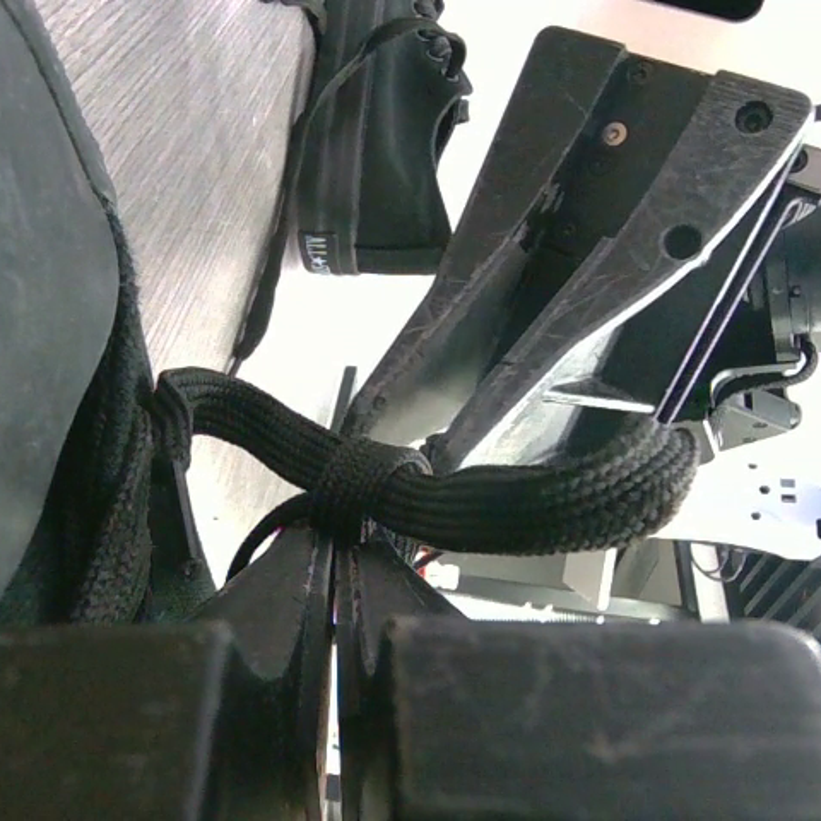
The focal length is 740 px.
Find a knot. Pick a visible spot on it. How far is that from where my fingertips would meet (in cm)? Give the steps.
Where the fingertips would meet: pixel (327, 503), depth ~ 14.9 cm
Knot: pixel (366, 460), depth ~ 11.6 cm
Ahead = object depth - fingertip depth = 11.6 - 14.9 = -3.3 cm
Right of the fingertips ~ 0.7 cm
Down from the fingertips ~ -1.1 cm
Total distance = sqrt(ahead**2 + right**2 + down**2) = sqrt((-3.3)**2 + 0.7**2 + (-1.1)**2) = 3.5 cm
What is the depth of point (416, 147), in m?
0.343
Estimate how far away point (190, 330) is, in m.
0.222
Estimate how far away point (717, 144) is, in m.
0.162
